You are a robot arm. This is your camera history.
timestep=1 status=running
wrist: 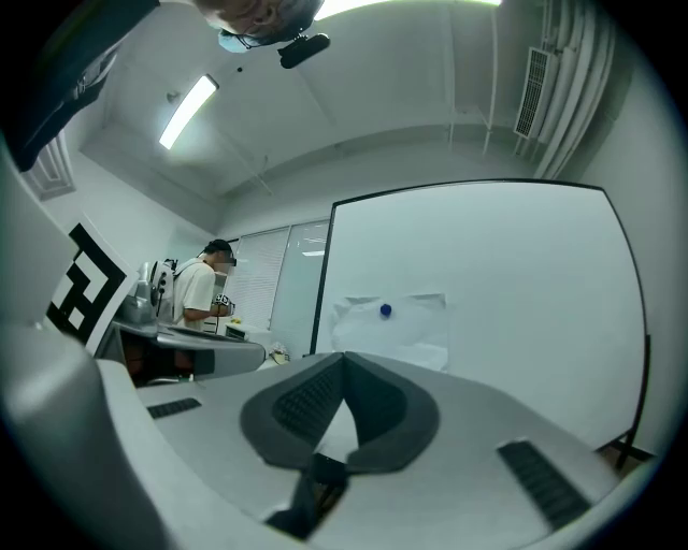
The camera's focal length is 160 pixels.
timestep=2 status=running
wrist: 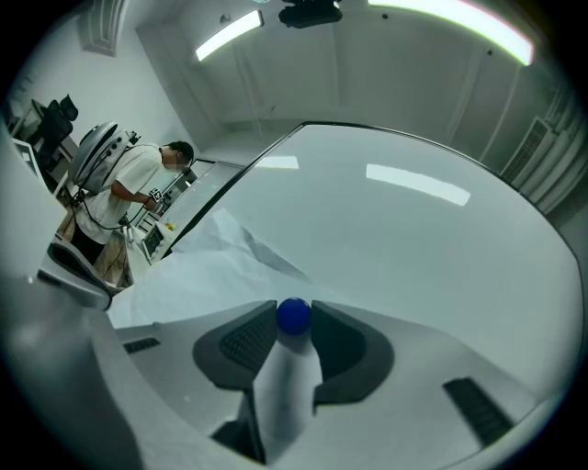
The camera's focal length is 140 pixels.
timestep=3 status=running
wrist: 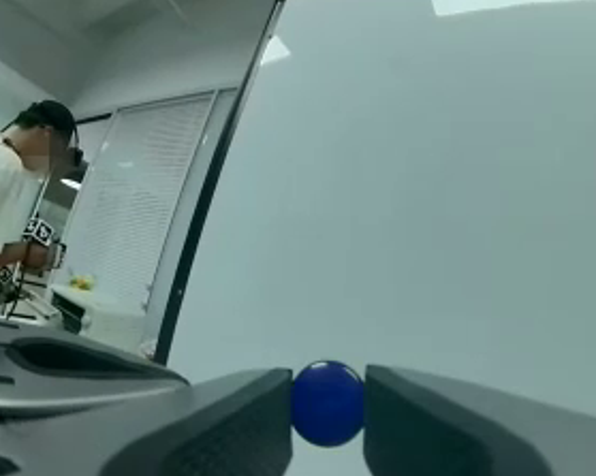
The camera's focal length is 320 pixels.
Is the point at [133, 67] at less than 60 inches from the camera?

No

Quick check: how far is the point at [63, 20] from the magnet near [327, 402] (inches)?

158.6 inches

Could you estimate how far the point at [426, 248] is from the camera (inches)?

8.4 inches

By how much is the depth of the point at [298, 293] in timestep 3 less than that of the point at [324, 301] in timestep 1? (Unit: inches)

9.0 inches

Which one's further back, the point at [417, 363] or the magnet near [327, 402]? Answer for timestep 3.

The point at [417, 363]

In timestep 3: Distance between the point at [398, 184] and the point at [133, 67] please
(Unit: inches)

115.4 inches

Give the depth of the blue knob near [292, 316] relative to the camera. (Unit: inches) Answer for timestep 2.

4.0 inches

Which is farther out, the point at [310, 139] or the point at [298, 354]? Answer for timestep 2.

The point at [310, 139]

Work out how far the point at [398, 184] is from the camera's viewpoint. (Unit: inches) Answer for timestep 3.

9.4 inches

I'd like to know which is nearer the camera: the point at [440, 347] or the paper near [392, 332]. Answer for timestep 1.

The point at [440, 347]

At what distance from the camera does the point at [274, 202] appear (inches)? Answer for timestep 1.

89.6 inches

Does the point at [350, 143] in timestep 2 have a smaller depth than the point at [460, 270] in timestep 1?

Yes

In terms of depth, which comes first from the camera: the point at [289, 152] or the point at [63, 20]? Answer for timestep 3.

The point at [289, 152]

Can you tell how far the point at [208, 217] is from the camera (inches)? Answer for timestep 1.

103.4 inches

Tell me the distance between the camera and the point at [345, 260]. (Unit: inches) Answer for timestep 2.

4.6 inches

